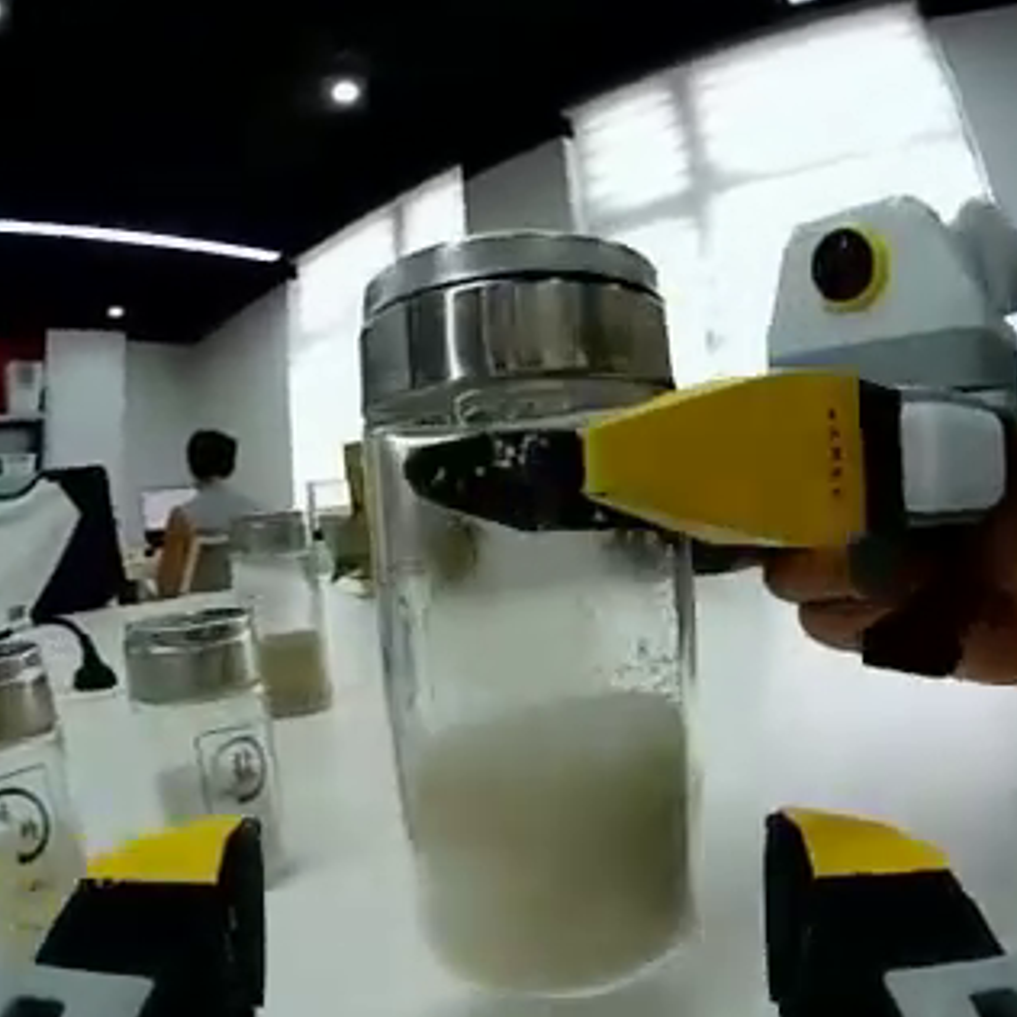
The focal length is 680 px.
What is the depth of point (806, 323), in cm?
17.8
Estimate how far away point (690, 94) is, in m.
2.338
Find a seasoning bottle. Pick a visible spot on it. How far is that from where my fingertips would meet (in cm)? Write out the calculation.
Where the fingertips would meet: at (506, 788), depth ≈ 12.4 cm
Seasoning bottle: at (529, 613), depth ≈ 9.1 cm
Ahead = object depth − fingertip depth = 9.1 − 12.4 = -3.3 cm
Right of the fingertips ≈ 0.4 cm
Down from the fingertips ≈ -3.9 cm
Straight-line distance = √(ahead² + right² + down²) = √((-3.3)² + 0.4² + (-3.9)²) = 5.1 cm
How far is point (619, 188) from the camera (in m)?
2.603
